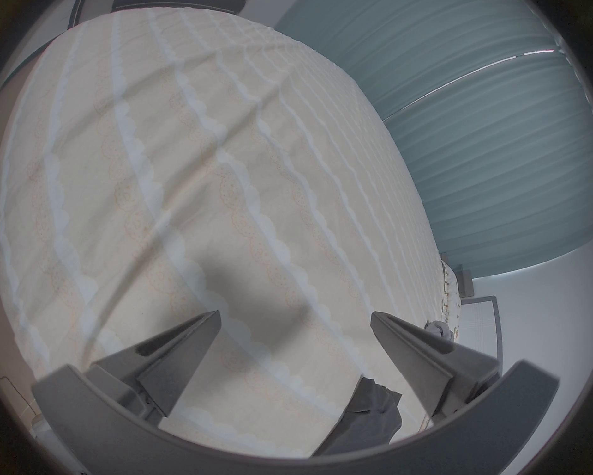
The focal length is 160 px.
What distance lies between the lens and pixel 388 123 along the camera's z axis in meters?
1.054

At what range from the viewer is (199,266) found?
4.28 inches

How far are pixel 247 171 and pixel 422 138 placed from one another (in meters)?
1.492

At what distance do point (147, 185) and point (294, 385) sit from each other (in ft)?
0.717

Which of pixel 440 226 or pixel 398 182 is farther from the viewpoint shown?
pixel 440 226

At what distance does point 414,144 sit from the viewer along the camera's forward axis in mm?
1027

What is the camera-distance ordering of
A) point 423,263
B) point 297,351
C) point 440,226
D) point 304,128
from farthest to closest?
point 440,226, point 423,263, point 304,128, point 297,351

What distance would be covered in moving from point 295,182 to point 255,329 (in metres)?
0.160

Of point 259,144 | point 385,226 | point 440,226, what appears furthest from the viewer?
point 440,226

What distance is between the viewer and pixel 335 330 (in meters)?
0.177

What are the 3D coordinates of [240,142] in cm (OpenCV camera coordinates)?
(-6.0, -10.1, 15.3)

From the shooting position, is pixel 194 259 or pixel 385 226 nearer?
pixel 194 259

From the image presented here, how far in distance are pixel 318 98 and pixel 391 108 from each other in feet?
3.914

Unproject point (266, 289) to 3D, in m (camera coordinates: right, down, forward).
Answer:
(-0.027, 0.045, 0.138)

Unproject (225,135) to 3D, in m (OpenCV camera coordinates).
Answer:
(-0.072, -0.103, 0.141)

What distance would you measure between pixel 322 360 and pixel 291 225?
15.6 centimetres

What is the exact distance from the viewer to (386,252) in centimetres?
31.3

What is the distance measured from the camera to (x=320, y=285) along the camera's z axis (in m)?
0.178

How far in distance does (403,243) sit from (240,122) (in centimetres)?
46.7

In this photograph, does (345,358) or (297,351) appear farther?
(345,358)

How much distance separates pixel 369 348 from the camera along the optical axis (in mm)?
212

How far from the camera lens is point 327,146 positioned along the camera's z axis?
0.262 metres

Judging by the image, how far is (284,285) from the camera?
0.496 feet
